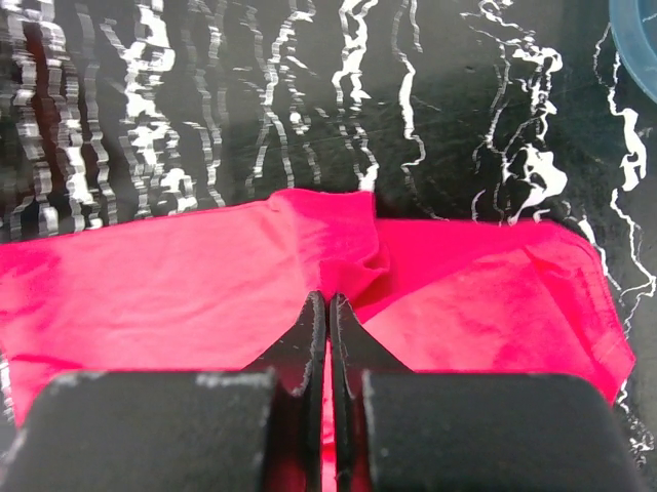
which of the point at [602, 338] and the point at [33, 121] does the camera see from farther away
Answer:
the point at [33, 121]
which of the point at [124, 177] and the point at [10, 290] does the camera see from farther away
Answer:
the point at [10, 290]
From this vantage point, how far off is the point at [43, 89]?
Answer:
43cm
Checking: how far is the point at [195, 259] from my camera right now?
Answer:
38cm
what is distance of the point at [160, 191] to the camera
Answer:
39cm
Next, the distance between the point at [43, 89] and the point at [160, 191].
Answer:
19cm
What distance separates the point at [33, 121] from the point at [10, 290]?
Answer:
20cm
